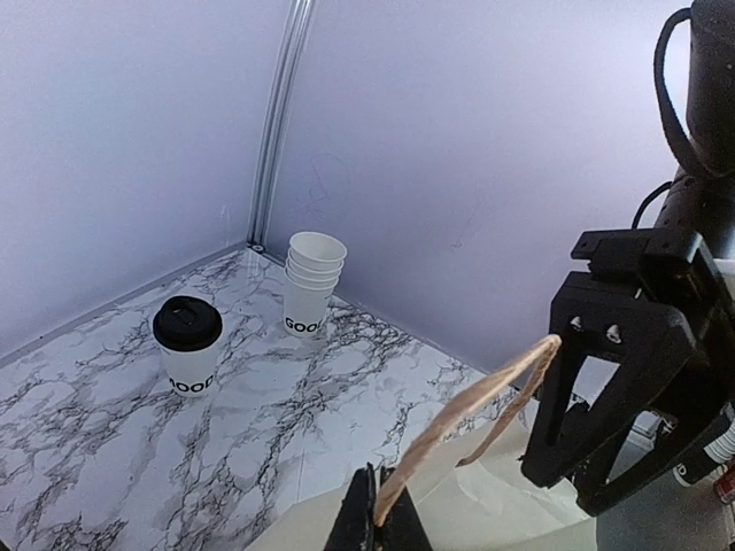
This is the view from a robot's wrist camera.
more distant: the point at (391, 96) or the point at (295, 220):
point at (295, 220)
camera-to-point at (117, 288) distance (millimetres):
597
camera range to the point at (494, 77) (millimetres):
564
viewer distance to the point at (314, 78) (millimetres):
710
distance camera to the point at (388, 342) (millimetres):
694
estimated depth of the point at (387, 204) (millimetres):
742
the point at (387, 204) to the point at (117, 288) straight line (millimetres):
536
